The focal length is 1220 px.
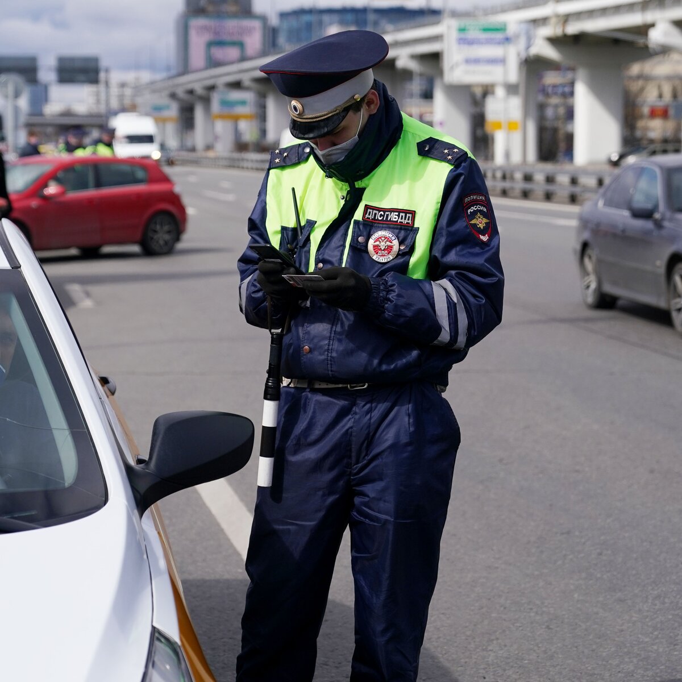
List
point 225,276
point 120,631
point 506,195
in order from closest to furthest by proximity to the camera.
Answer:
1. point 120,631
2. point 225,276
3. point 506,195

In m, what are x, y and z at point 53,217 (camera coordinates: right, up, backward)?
(-4.00, 1.71, -17.00)

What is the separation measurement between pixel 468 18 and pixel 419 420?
56.6 meters

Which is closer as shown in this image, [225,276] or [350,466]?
[350,466]

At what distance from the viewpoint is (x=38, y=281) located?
294cm

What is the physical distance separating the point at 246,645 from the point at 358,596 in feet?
1.11

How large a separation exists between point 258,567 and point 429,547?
0.42 meters

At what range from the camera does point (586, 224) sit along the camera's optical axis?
11.9 m

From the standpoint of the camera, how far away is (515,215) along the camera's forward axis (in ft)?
85.4

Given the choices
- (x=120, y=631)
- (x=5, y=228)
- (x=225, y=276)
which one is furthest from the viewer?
(x=225, y=276)

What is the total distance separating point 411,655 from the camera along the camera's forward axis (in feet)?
9.69

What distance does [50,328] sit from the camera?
278cm

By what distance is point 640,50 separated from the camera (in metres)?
58.9

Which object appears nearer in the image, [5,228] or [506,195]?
[5,228]

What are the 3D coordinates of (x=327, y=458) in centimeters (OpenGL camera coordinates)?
(-3, -28, -289)

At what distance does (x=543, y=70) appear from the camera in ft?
230

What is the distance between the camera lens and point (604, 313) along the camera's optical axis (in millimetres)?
11820

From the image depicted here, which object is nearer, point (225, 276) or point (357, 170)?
point (357, 170)

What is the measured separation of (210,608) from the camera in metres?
4.36

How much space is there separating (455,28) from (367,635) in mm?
55824

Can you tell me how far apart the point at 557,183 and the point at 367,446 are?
3049 cm

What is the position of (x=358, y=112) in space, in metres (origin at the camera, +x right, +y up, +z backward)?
(0.04, 0.53, -2.82)

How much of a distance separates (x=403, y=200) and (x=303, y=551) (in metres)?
0.87
